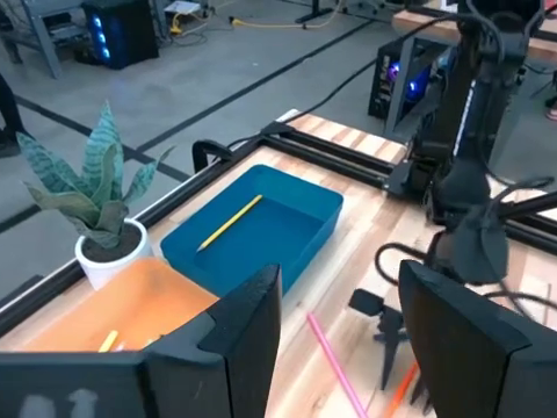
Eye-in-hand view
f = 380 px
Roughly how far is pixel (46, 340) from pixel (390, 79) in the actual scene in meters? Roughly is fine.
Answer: 2.5 m
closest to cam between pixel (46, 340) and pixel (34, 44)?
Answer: Pixel (46, 340)
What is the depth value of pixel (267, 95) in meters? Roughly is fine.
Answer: 2.9 m
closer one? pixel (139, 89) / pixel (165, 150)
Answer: Pixel (165, 150)
